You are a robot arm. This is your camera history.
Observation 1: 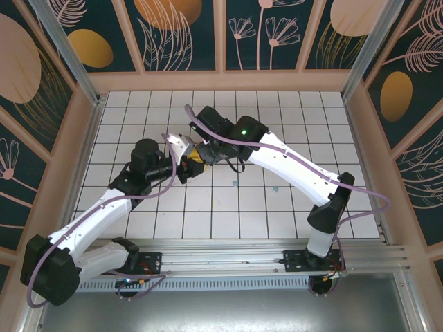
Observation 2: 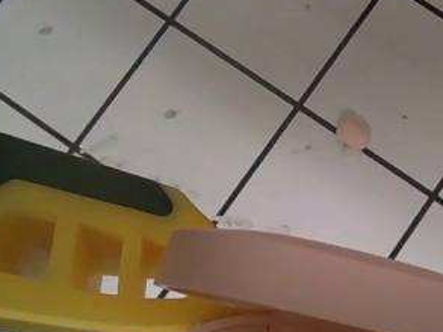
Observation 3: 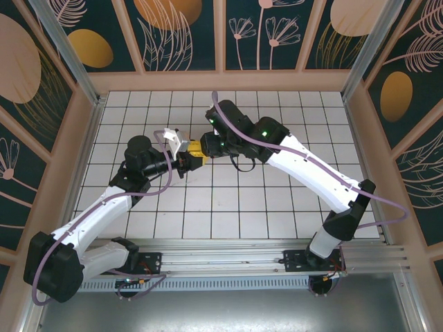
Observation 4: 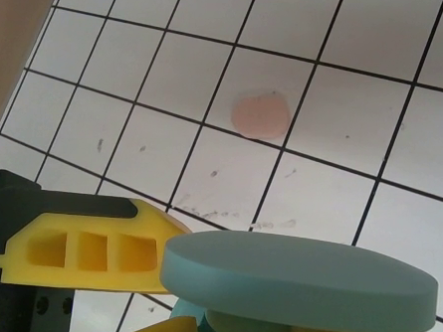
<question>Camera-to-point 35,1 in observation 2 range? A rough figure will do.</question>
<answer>about 42 cm</answer>
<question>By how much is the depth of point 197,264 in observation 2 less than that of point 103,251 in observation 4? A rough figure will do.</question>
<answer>4 cm</answer>
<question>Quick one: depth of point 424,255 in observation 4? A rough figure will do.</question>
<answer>about 34 cm</answer>
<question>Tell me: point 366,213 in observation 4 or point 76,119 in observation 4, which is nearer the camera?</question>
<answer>point 366,213 in observation 4</answer>
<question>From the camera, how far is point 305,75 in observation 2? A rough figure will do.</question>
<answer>about 38 cm</answer>
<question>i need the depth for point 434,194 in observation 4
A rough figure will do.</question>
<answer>about 35 cm</answer>
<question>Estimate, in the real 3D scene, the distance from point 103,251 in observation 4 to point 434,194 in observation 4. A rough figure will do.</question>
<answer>about 33 cm</answer>
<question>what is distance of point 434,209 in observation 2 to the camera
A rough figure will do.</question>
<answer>about 34 cm</answer>
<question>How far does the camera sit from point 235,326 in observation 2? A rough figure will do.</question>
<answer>about 10 cm</answer>
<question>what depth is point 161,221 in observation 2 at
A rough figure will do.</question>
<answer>about 10 cm</answer>
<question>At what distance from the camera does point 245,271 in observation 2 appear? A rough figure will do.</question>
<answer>about 7 cm</answer>
